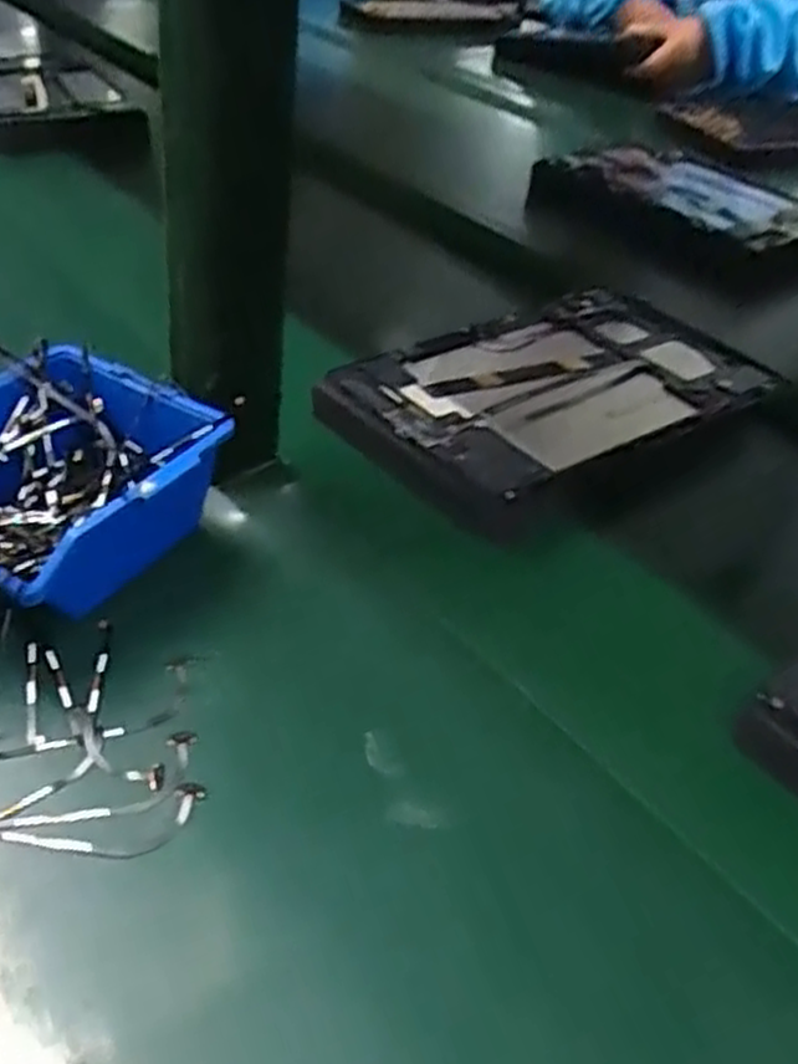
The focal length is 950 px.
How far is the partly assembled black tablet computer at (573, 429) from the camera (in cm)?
57.1
